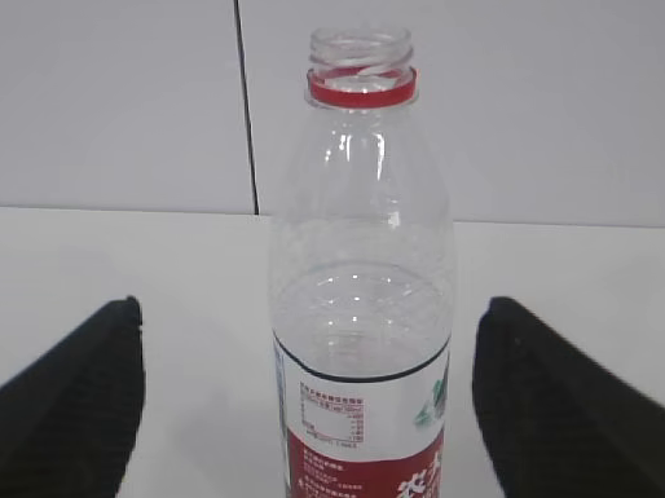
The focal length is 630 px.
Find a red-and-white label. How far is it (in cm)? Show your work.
Position in the image: (361, 440)
Opposite edges: (282, 432), (442, 439)
Apparent size = sqrt((442 - 282)^2 + (439 - 432)^2) = 160 px
Actual size: about 5.7 cm
Distance = focal length * actual size / apparent size = 630 * 5.7 / 160 = 22.4 cm
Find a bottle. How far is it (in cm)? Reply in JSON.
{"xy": [361, 281], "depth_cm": 19.1}
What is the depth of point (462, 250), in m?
0.477
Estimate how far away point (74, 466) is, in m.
0.088
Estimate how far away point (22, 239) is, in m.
0.525
